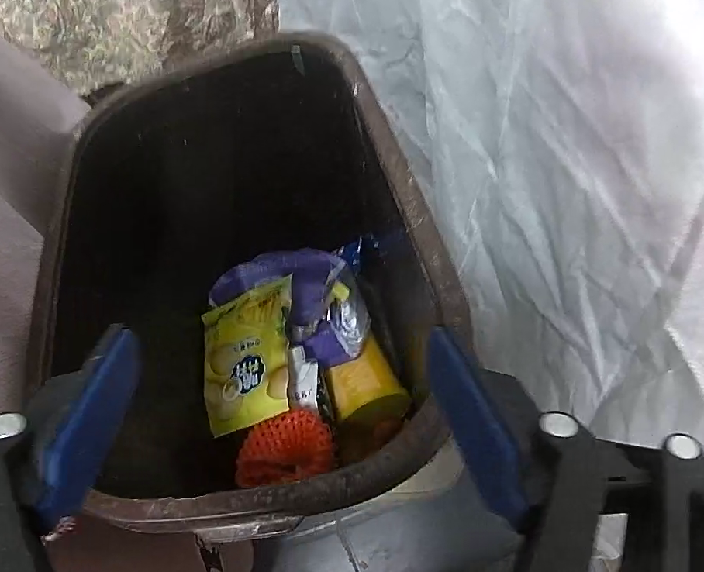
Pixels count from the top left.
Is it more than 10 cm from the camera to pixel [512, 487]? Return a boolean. False
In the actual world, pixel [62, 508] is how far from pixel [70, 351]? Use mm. The distance is about 196 mm.
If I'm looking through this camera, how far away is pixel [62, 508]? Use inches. The camera is 2.5 in from pixel [62, 508].
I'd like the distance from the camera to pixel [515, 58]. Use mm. 218 mm from the camera.
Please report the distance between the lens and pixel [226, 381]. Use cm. Pixel [226, 381] sits about 38.2 cm away.
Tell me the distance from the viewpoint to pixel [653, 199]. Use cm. 15.5 cm, roughly.
